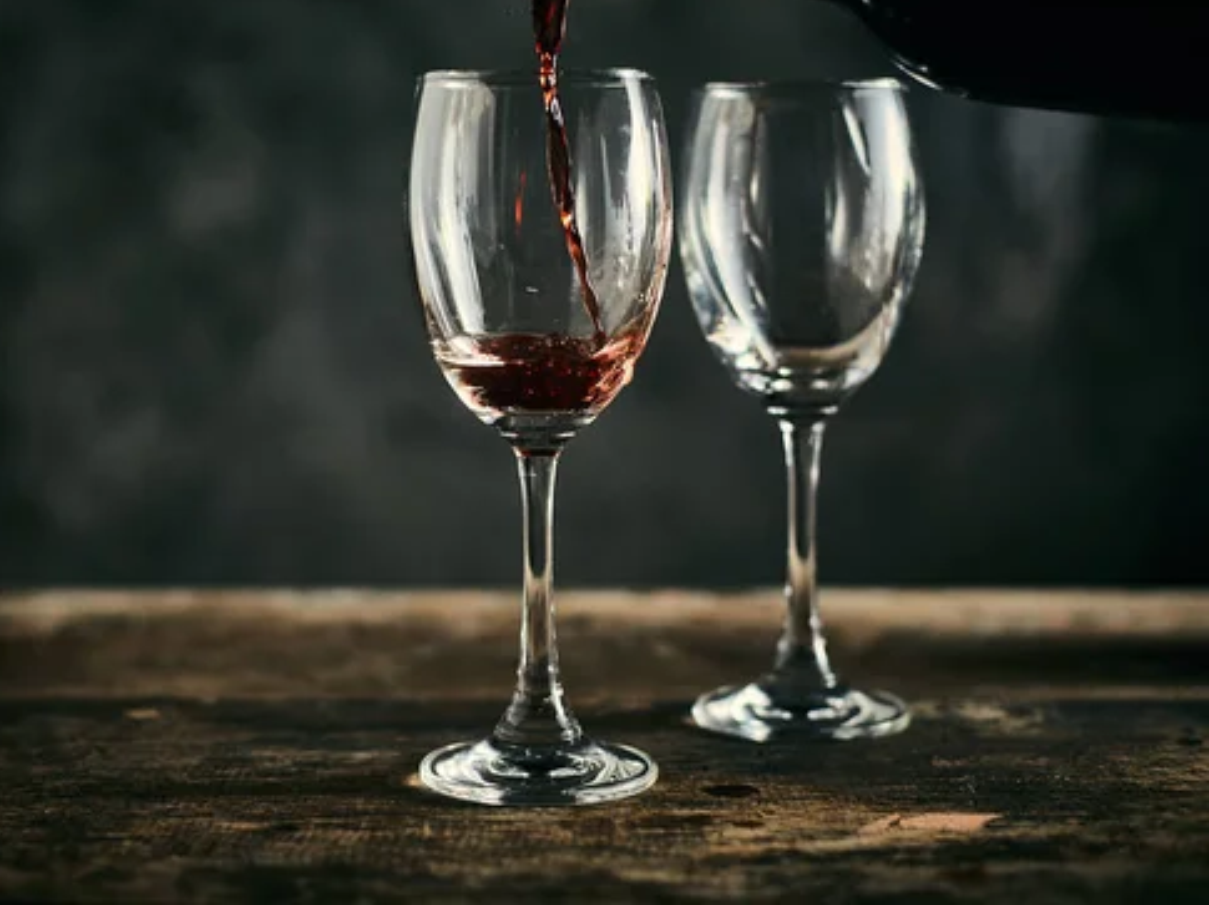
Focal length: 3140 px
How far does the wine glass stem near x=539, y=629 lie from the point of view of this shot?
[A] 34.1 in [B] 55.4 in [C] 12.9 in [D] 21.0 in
A
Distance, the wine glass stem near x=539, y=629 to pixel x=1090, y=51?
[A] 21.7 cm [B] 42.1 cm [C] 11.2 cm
A
